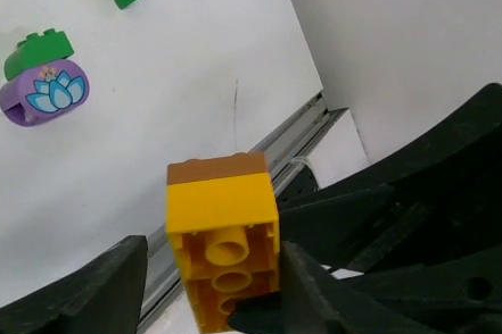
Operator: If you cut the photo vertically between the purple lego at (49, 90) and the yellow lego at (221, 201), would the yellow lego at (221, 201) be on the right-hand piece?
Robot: yes
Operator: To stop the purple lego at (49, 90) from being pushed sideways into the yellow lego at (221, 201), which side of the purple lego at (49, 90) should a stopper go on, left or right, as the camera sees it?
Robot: right
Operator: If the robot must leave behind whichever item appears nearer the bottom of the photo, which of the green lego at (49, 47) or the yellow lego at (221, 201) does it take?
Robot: the green lego
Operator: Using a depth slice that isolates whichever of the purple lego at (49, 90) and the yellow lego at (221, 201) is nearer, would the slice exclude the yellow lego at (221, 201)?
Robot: no
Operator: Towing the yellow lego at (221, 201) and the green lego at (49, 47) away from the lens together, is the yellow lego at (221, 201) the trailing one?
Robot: yes
